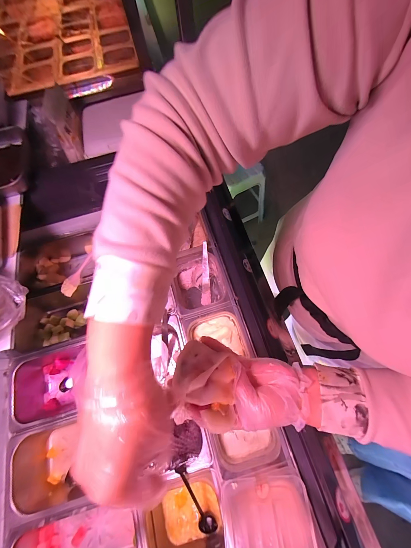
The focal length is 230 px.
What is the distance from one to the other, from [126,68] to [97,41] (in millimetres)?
123

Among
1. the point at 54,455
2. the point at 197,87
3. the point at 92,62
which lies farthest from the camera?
the point at 92,62

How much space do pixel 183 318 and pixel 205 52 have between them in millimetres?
497

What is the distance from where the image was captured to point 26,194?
1.742ft

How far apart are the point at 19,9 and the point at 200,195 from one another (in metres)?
1.603

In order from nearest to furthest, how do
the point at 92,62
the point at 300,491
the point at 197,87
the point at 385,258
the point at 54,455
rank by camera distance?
the point at 197,87 → the point at 385,258 → the point at 300,491 → the point at 54,455 → the point at 92,62

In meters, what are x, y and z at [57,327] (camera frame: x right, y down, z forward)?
(-0.426, 0.154, 0.649)

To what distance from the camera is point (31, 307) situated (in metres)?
0.649

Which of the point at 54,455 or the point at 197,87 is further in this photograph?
the point at 54,455

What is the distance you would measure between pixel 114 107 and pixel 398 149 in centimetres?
78.3

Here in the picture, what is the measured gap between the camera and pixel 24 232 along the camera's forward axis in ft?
2.016

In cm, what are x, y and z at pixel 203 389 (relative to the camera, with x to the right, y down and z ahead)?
(-0.3, 12.9, 25.1)

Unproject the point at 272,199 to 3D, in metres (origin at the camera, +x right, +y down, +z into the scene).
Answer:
(0.473, -0.526, 1.582)

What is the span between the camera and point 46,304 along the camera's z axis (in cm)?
67.6

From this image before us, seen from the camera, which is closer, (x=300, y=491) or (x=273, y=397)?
(x=273, y=397)

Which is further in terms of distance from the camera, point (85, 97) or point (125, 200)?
point (85, 97)

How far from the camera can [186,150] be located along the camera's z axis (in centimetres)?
19.1

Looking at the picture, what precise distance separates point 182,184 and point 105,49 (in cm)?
118.8

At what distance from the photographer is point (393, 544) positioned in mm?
1068

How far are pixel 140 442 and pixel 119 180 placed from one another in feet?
0.647

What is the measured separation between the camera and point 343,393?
0.278 meters

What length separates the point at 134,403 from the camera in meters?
0.160

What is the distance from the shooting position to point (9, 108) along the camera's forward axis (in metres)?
0.606
